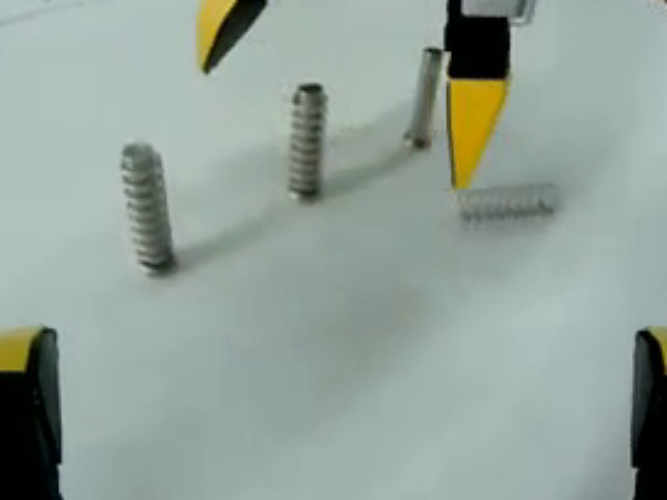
what is distance of pixel 300,145 to the camera
=> 23.3 cm
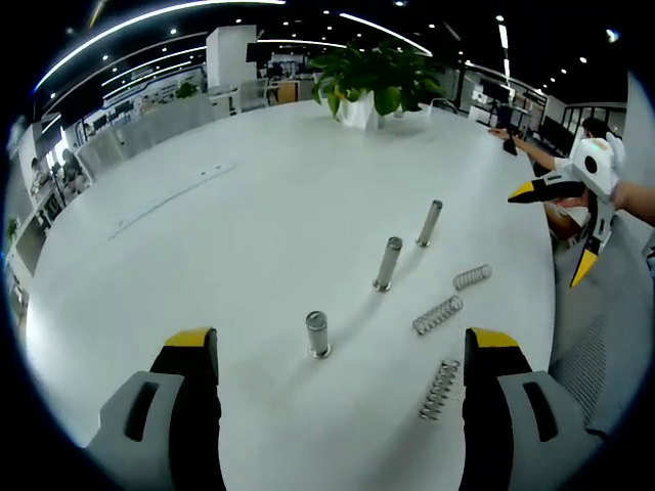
what is distance of pixel 204,266 to the camera
=> 20.7 cm
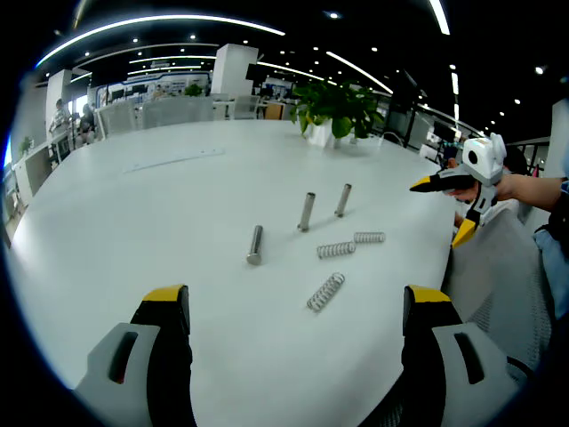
what is distance of pixel 186,178 to the camera
=> 35.0 cm
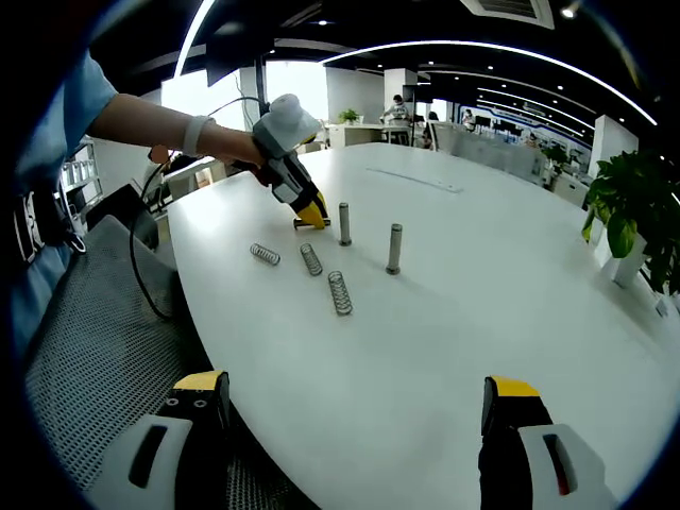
what is distance of pixel 459,407 to the camera
=> 13.1 cm
